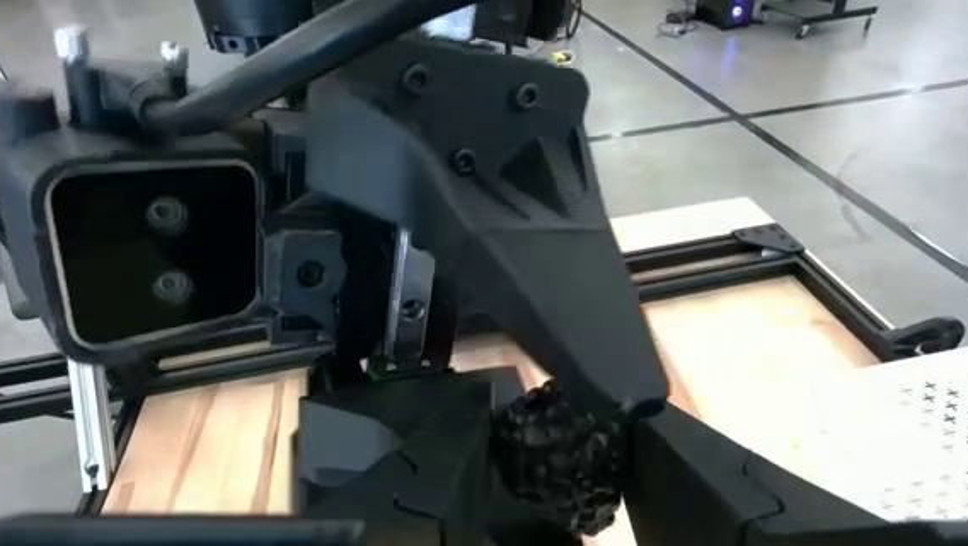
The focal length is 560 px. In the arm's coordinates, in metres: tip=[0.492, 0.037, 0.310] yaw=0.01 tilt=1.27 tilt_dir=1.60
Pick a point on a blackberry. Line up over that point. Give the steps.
Blackberry: at (554, 459)
Spot straight below the gripper: (557, 404)
Offset right in the image ≈ -0.001 m
Offset up in the image ≈ -0.021 m
Image right, in the arm's axes = (cos(yaw), sin(yaw)) = (cos(0.01), sin(0.01)) = (1.000, 0.010)
Image up, in the arm's axes = (-sin(yaw), cos(yaw)) = (-0.010, 1.000)
Move = offset right × image right + offset up × image up = -0.001 × (1.000, 0.010) + (-0.021) × (-0.010, 1.000) = (-0.001, -0.021) m
Goal = tip + move = (0.492, 0.037) + (-0.001, -0.021) = (0.491, 0.016) m
Distance to move = √((-0.001)² + (-0.021)²) = 0.021 m
Already lined up (within 0.02 m)? 0.021 ≥ 0.02, so no
